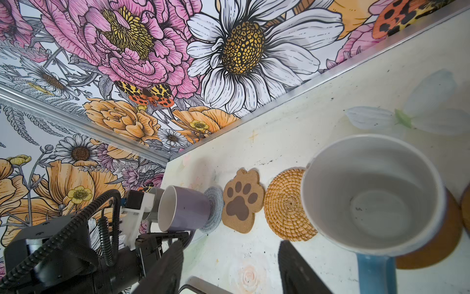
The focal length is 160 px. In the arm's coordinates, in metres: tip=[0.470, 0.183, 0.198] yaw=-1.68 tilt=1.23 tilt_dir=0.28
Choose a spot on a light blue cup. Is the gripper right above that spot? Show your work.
Light blue cup: pixel (372, 191)
Where the gripper would land: (337, 261)
Offset right in the picture ≈ 0.065 m
Offset up in the picture ≈ 0.060 m
Picture right, in the arm's axes = (cos(yaw), sin(yaw)) = (cos(-1.68), sin(-1.68)) = (-0.109, -0.994)
Picture up, in the arm's axes = (-sin(yaw), cos(yaw)) = (0.994, -0.109)
Move = offset right × picture right + offset up × picture up = 0.065 × (-0.109, -0.994) + 0.060 × (0.994, -0.109) = (0.053, -0.071) m
New position = tip + move = (0.470, 0.183) + (0.053, -0.071) = (0.523, 0.112) m
Distance to move = √(0.053² + (-0.071)²) = 0.089 m
Lined up (within 0.02 m)? 0.089 ≥ 0.02, so no
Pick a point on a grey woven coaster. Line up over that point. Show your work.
Grey woven coaster: pixel (214, 192)
Where the gripper would land: (337, 261)
Offset right in the picture ≈ -0.237 m
Offset up in the picture ≈ 0.152 m
Picture right, in the arm's axes = (cos(yaw), sin(yaw)) = (cos(-1.68), sin(-1.68)) = (-0.109, -0.994)
Picture up, in the arm's axes = (-sin(yaw), cos(yaw)) = (0.994, -0.109)
Move = offset right × picture right + offset up × picture up = -0.237 × (-0.109, -0.994) + 0.152 × (0.994, -0.109) = (0.177, 0.219) m
New position = tip + move = (0.470, 0.183) + (0.177, 0.219) = (0.647, 0.402) m
Distance to move = √(0.177² + 0.219²) = 0.282 m
Lined up before moving (within 0.02 m)? 0.282 ≥ 0.02, so no
